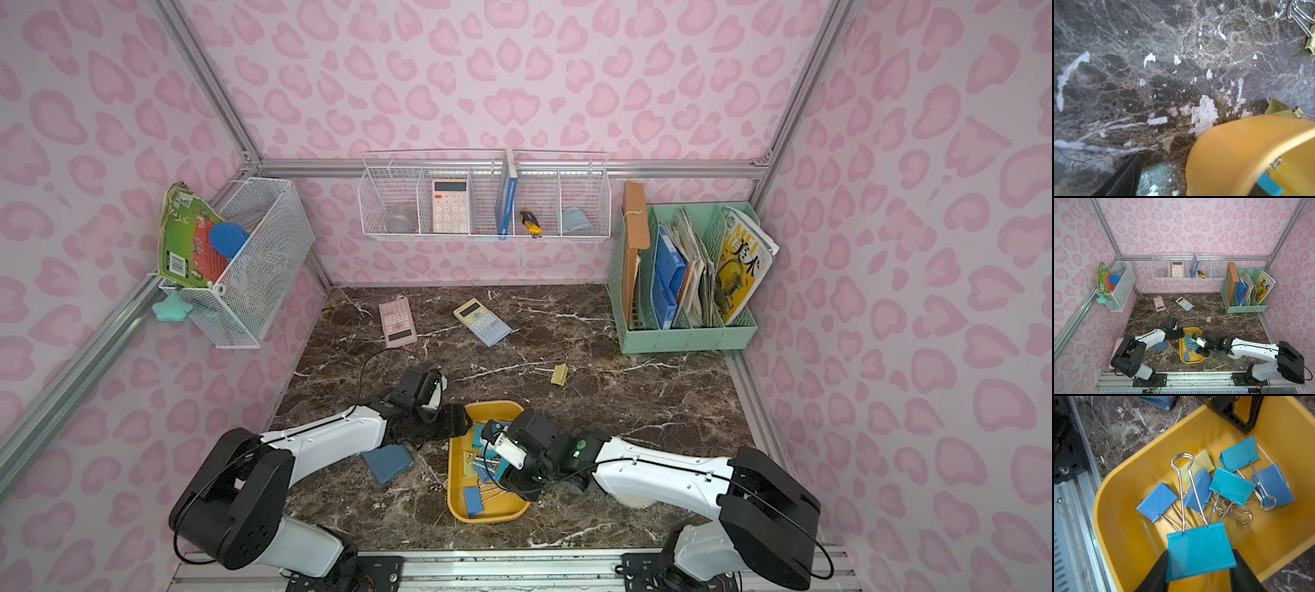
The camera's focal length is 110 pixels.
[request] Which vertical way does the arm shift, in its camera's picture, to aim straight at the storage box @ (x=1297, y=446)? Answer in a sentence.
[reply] That's a move up.
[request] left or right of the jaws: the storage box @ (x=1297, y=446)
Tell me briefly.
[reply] Looks like right.
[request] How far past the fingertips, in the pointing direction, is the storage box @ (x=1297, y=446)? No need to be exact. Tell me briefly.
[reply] 8 cm from the fingertips.
